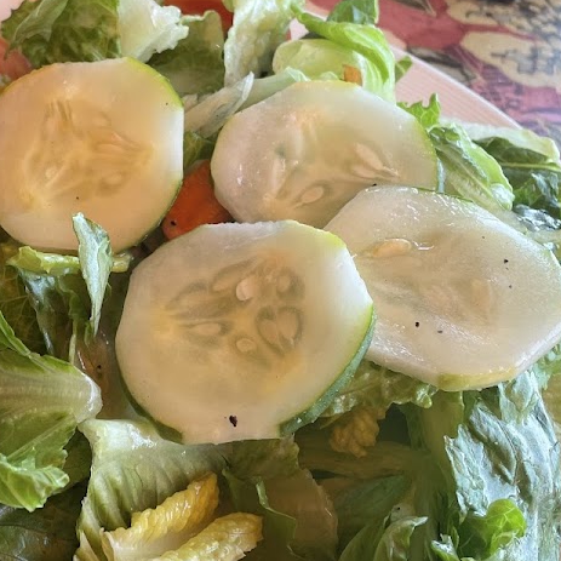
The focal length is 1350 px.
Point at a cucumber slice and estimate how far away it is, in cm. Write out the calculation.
Pixel: (241, 328)
Endpoints: (122, 375), (361, 281)
Apparent size = √((361 − 122)² + (375 − 281)²) = 257 px
Real size ≈ 5.3 cm
Distance = focal length × real size / apparent size = 1350 × 5.3 / 257 = 27.8 cm
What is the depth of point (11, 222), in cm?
30.7
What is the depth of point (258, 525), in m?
0.278
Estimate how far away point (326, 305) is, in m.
0.271
